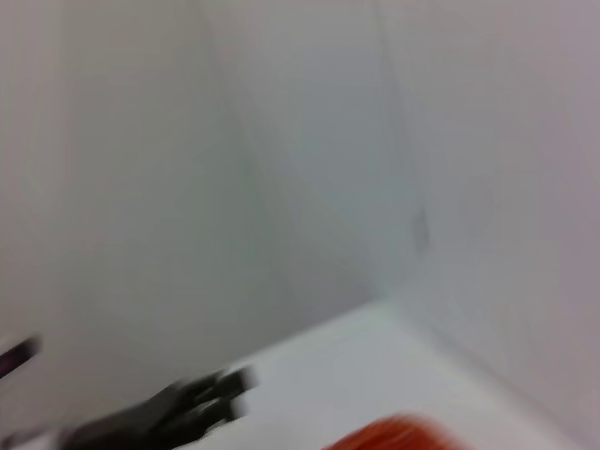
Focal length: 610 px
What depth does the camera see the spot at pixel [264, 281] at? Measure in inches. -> Looks like 38.6 in.
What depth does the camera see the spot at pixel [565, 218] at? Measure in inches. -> Looks like 16.3 in.
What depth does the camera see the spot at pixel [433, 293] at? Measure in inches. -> Looks like 24.9 in.
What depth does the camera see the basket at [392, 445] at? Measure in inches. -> Looks like 18.2 in.
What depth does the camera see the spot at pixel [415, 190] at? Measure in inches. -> Looks like 23.3 in.
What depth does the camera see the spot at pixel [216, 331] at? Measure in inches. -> Looks like 38.1 in.
